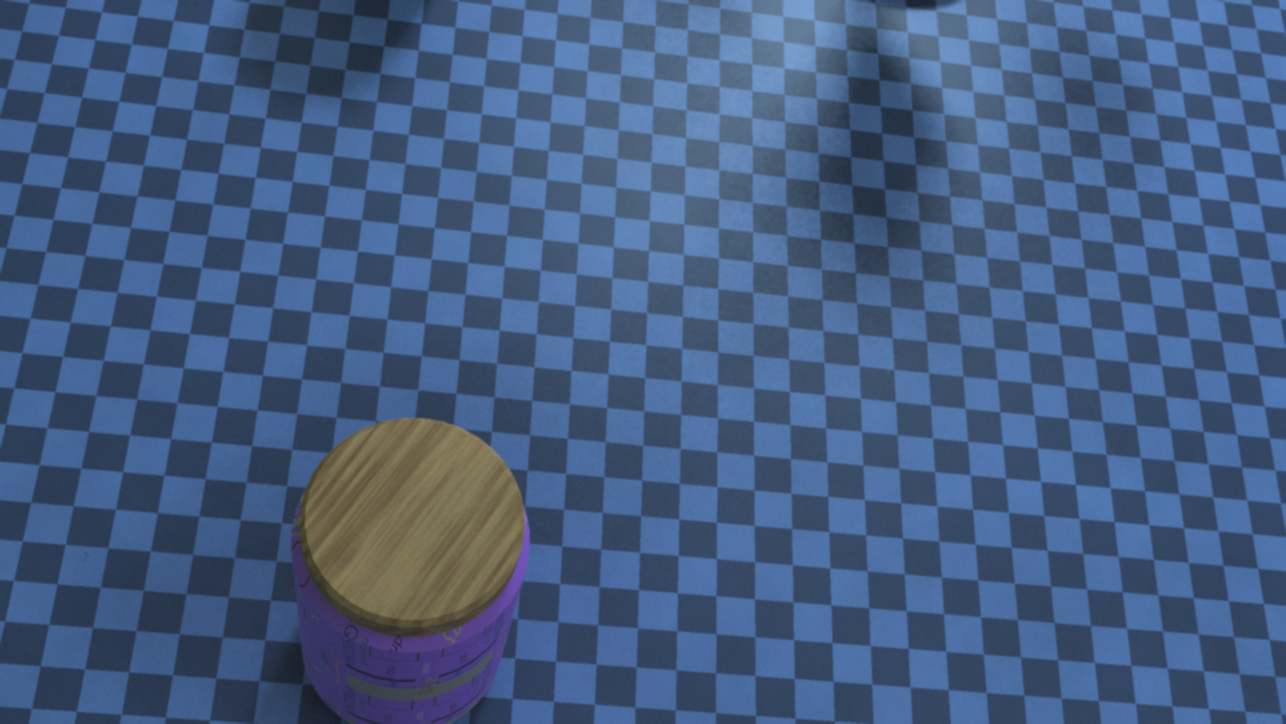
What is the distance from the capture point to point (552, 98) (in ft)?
2.673

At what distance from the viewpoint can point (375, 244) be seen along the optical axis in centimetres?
76.0

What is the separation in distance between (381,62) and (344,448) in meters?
0.313

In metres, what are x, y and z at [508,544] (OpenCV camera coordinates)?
(-0.047, 0.063, 0.549)

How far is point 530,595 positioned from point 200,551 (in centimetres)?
14.2

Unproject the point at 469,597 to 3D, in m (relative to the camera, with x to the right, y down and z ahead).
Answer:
(-0.059, 0.080, 0.539)

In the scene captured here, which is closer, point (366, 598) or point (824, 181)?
point (366, 598)

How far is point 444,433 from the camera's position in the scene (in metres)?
0.564

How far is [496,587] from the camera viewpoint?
543 mm

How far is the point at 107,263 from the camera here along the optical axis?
73.3 centimetres

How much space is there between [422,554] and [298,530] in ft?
0.160

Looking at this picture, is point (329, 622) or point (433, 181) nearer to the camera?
point (329, 622)

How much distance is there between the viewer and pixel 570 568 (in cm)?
70.2

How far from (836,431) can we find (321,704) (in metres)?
0.267

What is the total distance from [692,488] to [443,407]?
0.120 meters

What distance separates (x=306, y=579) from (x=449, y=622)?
55mm

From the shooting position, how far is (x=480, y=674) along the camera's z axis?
61.8 centimetres

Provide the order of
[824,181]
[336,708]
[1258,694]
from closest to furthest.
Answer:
[336,708], [1258,694], [824,181]

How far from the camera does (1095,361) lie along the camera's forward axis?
0.795 metres

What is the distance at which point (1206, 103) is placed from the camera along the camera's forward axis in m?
0.884

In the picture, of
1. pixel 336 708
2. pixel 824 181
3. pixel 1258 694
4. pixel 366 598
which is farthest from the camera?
pixel 824 181

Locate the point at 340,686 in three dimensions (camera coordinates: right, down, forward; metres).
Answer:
(-0.116, 0.124, 0.609)
